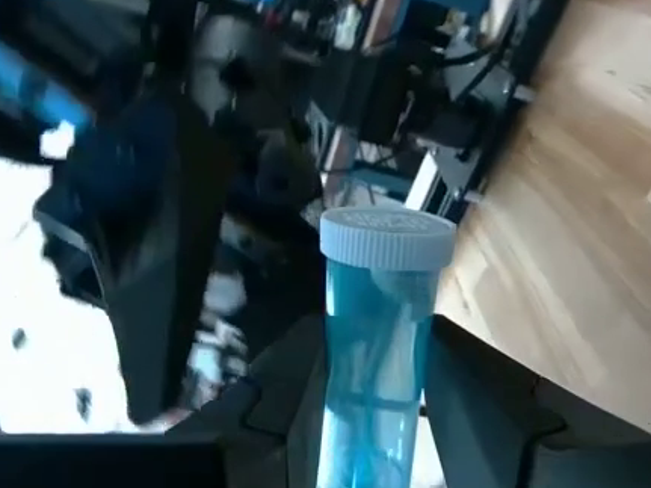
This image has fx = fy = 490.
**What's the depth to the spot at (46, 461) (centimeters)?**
3.4 cm.

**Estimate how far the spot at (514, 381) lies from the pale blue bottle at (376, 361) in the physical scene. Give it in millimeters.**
29 mm.

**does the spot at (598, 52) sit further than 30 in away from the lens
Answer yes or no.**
No.

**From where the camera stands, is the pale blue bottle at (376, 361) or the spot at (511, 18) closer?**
The pale blue bottle at (376, 361).

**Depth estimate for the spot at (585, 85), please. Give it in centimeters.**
36.0 cm.

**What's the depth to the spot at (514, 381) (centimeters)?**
7.3 cm.

